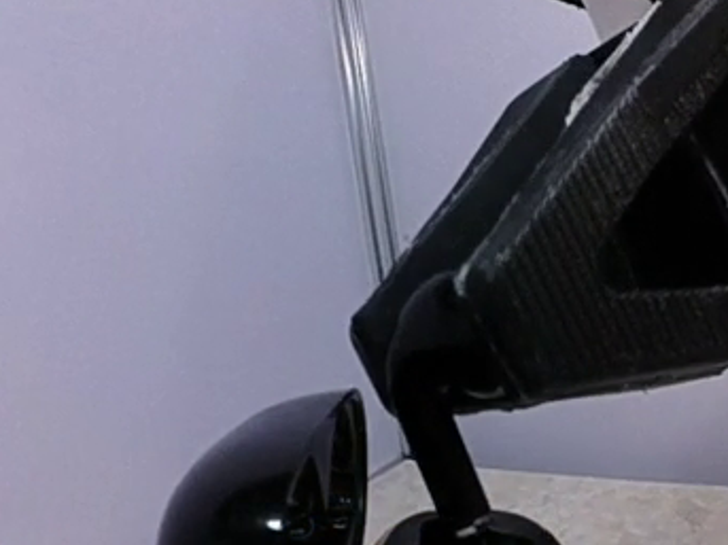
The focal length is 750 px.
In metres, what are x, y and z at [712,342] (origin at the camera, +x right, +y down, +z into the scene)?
(0.043, 0.008, 0.086)

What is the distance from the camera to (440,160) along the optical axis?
950 mm

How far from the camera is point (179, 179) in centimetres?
79.2

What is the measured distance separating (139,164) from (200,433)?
0.957ft

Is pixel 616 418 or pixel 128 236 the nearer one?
pixel 128 236

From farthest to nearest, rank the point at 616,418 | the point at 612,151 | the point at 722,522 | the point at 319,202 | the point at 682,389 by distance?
the point at 319,202
the point at 616,418
the point at 682,389
the point at 722,522
the point at 612,151

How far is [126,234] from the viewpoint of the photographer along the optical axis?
2.426 feet

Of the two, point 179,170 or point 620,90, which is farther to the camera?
point 179,170

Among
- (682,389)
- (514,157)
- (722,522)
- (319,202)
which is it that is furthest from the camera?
(319,202)

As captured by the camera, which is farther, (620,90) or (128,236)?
(128,236)

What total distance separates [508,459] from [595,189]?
0.93 m

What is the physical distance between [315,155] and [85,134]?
32.3 cm

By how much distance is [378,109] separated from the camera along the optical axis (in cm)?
99.9

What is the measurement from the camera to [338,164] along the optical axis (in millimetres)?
979

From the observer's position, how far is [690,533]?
2.009ft

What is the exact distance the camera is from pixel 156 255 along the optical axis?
30.18 inches

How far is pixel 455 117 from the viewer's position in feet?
3.03

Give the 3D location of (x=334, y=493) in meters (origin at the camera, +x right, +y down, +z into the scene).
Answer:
(-0.004, 0.027, 0.090)

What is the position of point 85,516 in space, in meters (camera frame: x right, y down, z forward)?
(-0.276, 0.232, 0.673)

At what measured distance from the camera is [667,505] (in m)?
0.68

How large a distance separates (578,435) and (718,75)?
2.796 ft

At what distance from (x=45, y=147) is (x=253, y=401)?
366 millimetres

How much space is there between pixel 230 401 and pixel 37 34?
0.44m
